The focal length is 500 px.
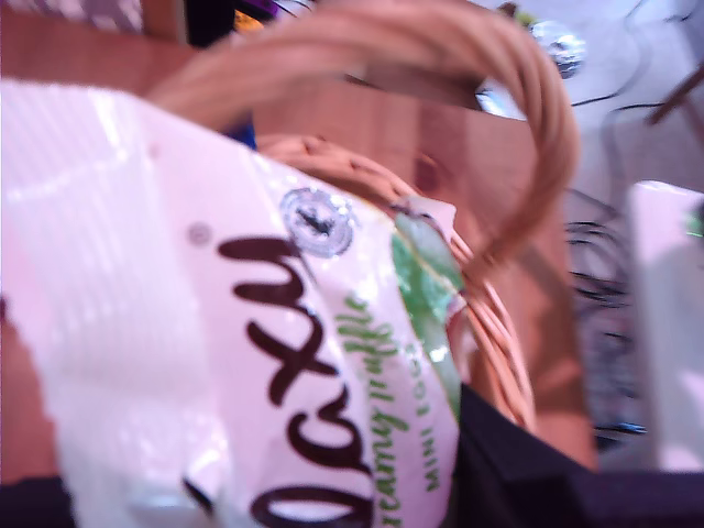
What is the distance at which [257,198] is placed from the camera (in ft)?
0.240

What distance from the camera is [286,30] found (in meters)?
0.106

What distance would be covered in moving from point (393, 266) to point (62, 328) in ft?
0.154

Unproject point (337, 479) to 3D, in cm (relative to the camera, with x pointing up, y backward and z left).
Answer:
(-3.0, -7.1, 0.3)

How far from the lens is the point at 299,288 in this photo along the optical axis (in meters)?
0.073

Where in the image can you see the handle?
[440, 33]

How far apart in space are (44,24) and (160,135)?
465 millimetres

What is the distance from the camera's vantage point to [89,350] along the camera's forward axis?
0.204 ft

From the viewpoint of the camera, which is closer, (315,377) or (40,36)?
(315,377)

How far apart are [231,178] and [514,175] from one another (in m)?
0.414

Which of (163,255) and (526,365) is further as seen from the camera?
(526,365)

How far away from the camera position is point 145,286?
6.6 cm

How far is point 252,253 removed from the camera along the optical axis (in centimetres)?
7.1

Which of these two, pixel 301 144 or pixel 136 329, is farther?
pixel 301 144

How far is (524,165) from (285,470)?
0.438 metres

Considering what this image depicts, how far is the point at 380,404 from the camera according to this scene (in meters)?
0.075

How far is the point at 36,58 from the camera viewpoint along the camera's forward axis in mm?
406

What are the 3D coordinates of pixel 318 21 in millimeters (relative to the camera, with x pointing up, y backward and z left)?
(53, -106, 9)
